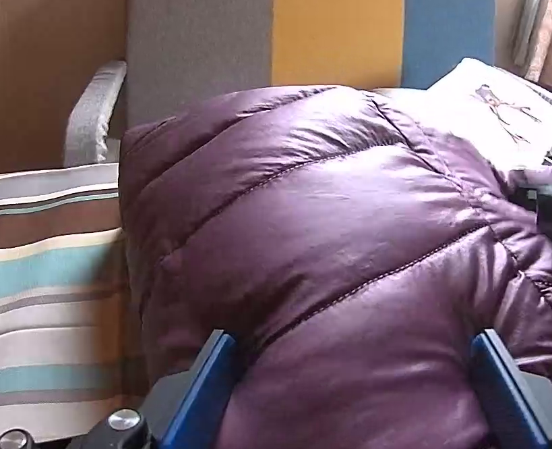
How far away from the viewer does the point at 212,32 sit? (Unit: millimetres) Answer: roughly 963 millimetres
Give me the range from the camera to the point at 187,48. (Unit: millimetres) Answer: roughly 965 millimetres
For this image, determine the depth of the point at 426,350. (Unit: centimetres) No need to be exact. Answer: roughly 10 centimetres
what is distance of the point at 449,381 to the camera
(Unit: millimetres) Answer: roughly 98 millimetres
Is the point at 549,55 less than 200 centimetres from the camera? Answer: yes
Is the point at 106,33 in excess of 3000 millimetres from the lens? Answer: no
